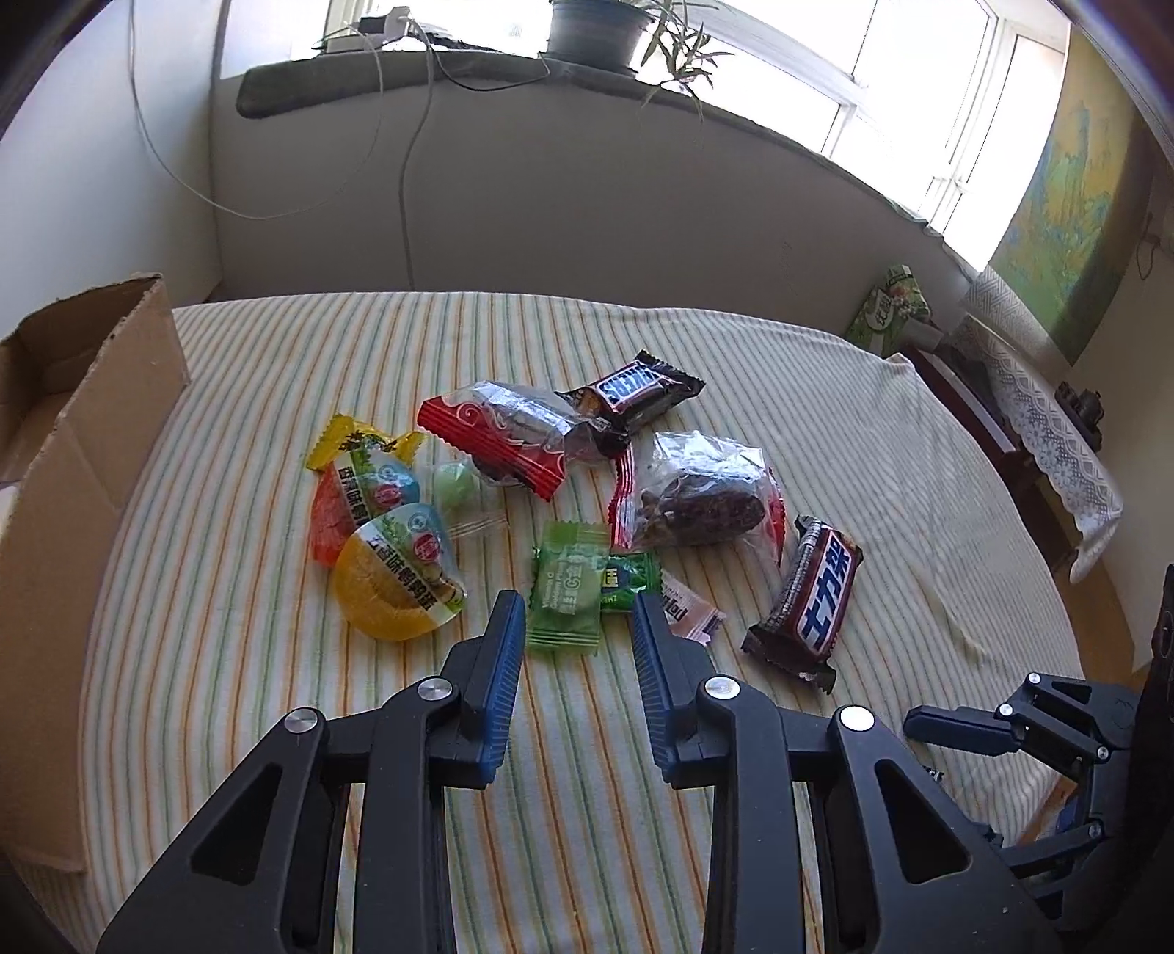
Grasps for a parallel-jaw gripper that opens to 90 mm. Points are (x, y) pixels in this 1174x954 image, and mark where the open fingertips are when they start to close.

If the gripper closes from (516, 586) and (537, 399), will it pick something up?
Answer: Yes

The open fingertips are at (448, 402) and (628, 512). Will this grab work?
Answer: Yes

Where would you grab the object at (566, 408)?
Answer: [[408, 441], [596, 476]]

